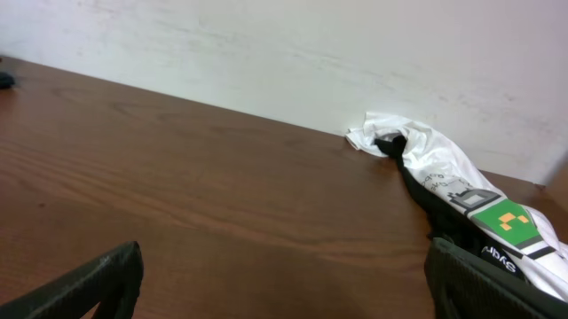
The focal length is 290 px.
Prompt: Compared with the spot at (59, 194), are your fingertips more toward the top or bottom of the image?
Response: bottom

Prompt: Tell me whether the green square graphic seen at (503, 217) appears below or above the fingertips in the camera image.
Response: above

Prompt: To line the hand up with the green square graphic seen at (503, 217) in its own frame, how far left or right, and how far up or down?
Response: 25.2 centimetres to the right; 12.5 centimetres down

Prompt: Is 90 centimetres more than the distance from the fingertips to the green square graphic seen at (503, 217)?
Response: yes

